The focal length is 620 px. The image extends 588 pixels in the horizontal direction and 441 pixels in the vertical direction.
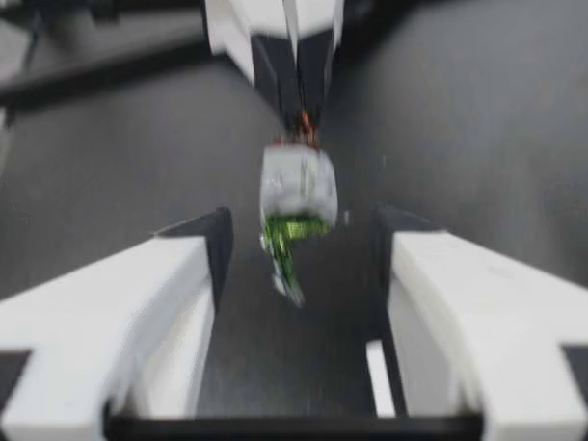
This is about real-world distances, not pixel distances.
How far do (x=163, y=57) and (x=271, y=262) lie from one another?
0.286 meters

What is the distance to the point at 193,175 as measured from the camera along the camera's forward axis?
0.504 meters

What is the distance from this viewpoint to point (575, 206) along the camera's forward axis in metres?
0.406

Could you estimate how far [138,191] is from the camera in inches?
19.99

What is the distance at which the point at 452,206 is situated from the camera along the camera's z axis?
0.428 metres

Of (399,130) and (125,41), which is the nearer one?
(399,130)

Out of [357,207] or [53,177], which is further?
[53,177]

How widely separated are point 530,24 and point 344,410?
36.8 centimetres

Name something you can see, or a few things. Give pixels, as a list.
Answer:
- candy (294, 192)

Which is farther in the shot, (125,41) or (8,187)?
(125,41)

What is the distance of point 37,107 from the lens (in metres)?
0.615

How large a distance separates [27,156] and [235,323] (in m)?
0.294

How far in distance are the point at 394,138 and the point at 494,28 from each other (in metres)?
0.149

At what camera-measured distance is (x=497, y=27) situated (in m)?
0.532

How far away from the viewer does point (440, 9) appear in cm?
56.6

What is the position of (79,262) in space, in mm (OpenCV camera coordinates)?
(-166, 33, 475)

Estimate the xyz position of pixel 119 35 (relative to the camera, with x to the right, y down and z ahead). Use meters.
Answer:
(-0.188, -0.199, 0.659)

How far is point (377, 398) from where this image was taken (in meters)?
0.357
